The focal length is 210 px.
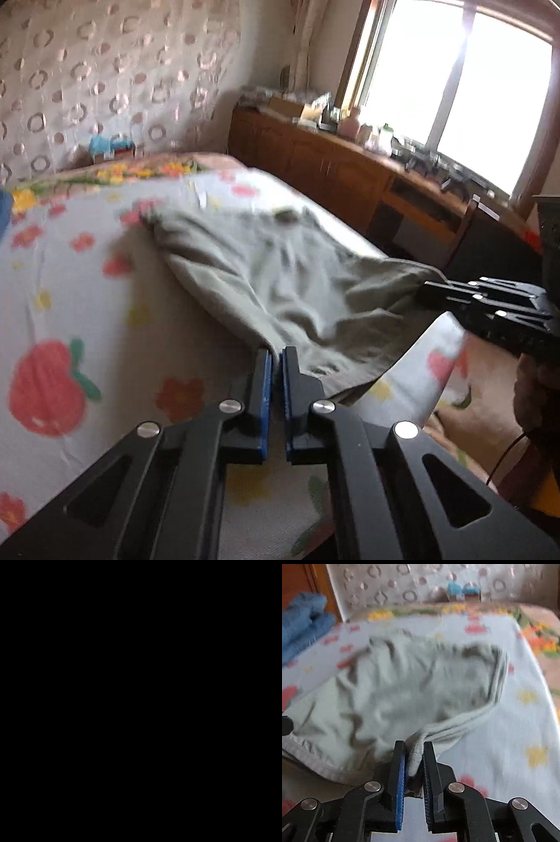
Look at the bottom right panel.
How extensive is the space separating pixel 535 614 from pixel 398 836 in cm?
139.0

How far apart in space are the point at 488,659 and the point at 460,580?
1.911m

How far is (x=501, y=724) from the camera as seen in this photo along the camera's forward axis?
0.651 feet

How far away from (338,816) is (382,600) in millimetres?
2340

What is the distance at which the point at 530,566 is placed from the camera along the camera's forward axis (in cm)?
143.5

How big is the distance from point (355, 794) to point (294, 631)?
46.5 cm

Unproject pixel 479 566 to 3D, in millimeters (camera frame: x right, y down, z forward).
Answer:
(584, -1300, 1607)

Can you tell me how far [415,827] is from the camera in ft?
0.448

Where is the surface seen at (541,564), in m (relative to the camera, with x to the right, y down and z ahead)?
(1.177, -1.293, 1.384)

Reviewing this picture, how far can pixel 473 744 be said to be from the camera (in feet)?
0.614

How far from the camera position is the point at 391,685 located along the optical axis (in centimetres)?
25.1

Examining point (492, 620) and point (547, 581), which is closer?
point (492, 620)

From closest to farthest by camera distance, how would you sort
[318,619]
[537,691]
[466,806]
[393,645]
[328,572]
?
[466,806] → [537,691] → [393,645] → [318,619] → [328,572]

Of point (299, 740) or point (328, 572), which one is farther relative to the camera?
point (328, 572)

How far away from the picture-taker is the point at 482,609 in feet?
3.965

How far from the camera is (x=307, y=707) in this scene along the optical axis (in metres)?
0.195

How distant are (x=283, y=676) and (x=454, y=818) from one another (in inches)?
17.07

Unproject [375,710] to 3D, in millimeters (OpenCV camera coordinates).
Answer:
(-49, 8, 219)

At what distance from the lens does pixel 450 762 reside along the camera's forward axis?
17.6 cm

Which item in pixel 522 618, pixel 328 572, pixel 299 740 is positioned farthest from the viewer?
pixel 328 572

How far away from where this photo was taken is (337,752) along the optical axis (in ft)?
0.532

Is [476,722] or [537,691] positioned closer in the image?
[476,722]

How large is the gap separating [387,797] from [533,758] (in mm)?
145
